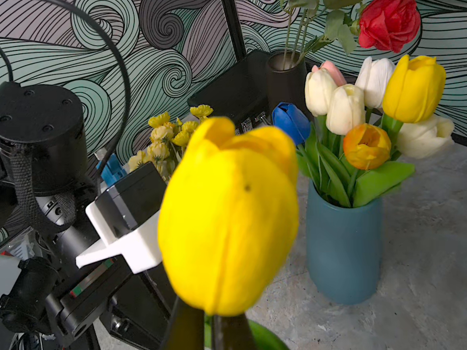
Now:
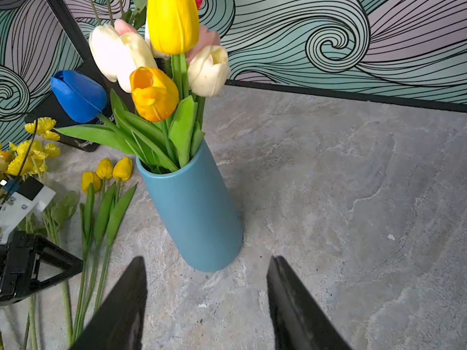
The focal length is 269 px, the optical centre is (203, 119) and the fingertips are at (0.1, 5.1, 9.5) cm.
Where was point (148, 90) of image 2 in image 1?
[374, 149]
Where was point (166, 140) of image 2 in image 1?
[352, 180]
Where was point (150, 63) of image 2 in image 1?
[363, 115]
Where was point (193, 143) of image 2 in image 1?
[382, 194]
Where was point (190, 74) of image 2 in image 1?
[403, 135]
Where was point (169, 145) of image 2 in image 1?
[353, 185]
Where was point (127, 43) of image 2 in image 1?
[349, 95]
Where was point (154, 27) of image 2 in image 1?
[394, 96]
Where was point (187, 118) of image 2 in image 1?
[395, 177]
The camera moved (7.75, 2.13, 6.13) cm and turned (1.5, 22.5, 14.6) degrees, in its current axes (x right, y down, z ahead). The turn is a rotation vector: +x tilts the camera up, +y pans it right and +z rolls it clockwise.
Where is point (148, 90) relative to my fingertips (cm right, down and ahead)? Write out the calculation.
Match in image 1: (374, 149)
Lens distortion: small
Corrected for the turn = (374, 149) rotated by (-1.5, -22.5, -14.6) degrees = (254, 126)
Shift in x = 254 − 148 = 106 px
Pixels from centre = 254 − 203 = 51 px
Depth = (focal length × move right − pixels from centre × move ahead) / shift = (269 × 7.75 − 51 × 6.13) / 106 = (2084.75 − 312.63) / 106 = 1772.12 / 106 = 16.7 cm
Right of the camera = (x − centre x) × depth / focal length = (148 − 203) × 16.7 / 269 = -3.4 cm
Down from the camera = (y − centre y) × depth / focal length = (90 − 119) × 16.7 / 269 = -1.8 cm
From the fingertips = (right, down, depth) − fingertips = (-3.4, -1.8, 16.7) − (0.1, 5.1, 9.5) = (-3.5, -6.9, 7.2) cm
Between the fingers? no
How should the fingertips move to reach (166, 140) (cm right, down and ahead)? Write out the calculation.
Match in image 1: (352, 180)
Lens distortion: small
Corrected for the turn = (352, 180) rotated by (-1.5, -22.5, -14.6) degrees = (244, 157)
Shift in x = 244 − 166 = 78 px
Pixels from centre = 244 − 203 = 41 px
Depth = (focal length × move right − pixels from centre × move ahead) / shift = (269 × 7.75 − 41 × 6.13) / 78 = (2084.75 − 251.33) / 78 = 1833.42 / 78 = 23.5 cm
Right of the camera = (x − centre x) × depth / focal length = (166 − 203) × 23.5 / 269 = -3.2 cm
Down from the camera = (y − centre y) × depth / focal length = (140 − 119) × 23.5 / 269 = 1.8 cm
From the fingertips = (right, down, depth) − fingertips = (-3.2, 1.8, 23.5) − (0.1, 5.1, 9.5) = (-3.3, -3.3, 14.0) cm
Between the fingers? no
